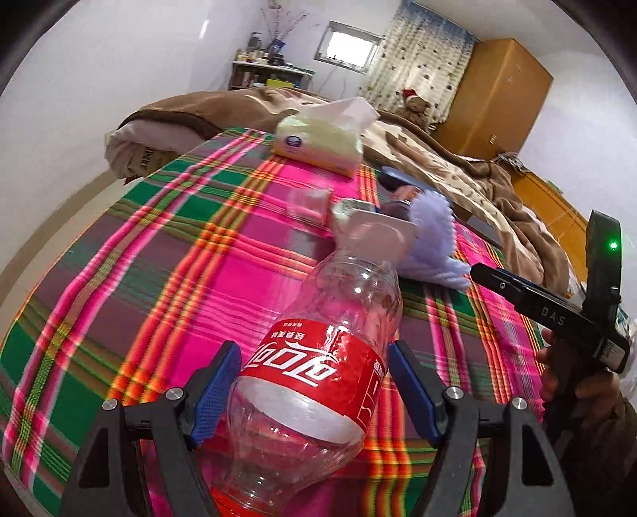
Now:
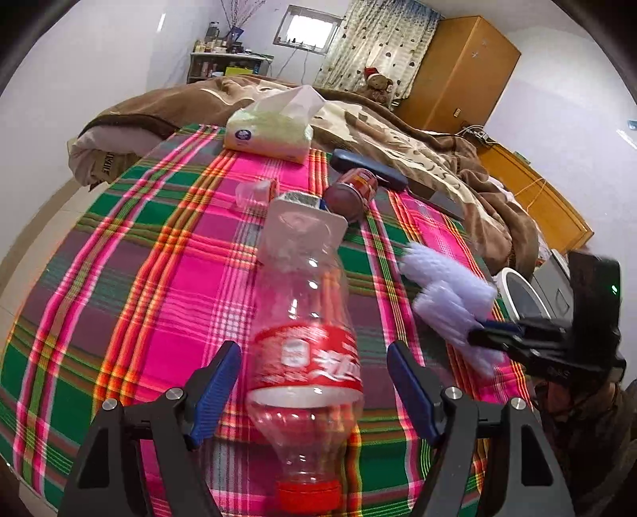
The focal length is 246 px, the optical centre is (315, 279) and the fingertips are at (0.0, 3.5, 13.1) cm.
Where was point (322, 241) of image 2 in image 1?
[387, 254]
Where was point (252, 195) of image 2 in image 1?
[304, 203]
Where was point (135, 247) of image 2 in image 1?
[173, 240]
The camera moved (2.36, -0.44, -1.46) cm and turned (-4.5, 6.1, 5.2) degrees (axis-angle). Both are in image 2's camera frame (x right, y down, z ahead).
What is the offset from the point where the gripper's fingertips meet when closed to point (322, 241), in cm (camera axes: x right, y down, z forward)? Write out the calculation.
In image 1: (387, 254)
Lens distortion: small
Without the rotation = (387, 254) rotated by (4.5, -6.1, -5.2) degrees = (357, 230)
Shift in x = 357 - 322 = 35 px
Pixels from centre = 357 - 315 = 42 px
Depth = (focal length * move right - pixels from centre * move ahead) / shift = (246 * 2.36 - 42 * (-1.46)) / 35 = (580.56 - (-61.32)) / 35 = 641.88 / 35 = 18.3 cm
Right of the camera = (x - centre x) * depth / focal length = (322 - 315) * 18.3 / 246 = 0.5 cm
Down from the camera = (y - centre y) * depth / focal length = (241 - 279) * 18.3 / 246 = -2.8 cm
Offset = (right, down, depth) - fingertips = (0.5, -2.8, 18.3) - (0.0, 3.5, 13.1) = (0.5, -6.3, 5.2) cm
Between the fingers? no
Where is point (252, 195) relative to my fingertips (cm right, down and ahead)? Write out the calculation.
In image 1: (304, 203)
Lens distortion: too large to triangulate
Depth by eye: about 22.9 cm
Right of the camera: about -6.3 cm
Down from the camera: about -8.3 cm
Offset = (right, down, depth) - fingertips = (-6.3, -8.3, 22.9) - (0.0, 3.5, 13.1) = (-6.3, -11.8, 9.8) cm
Between the fingers? no
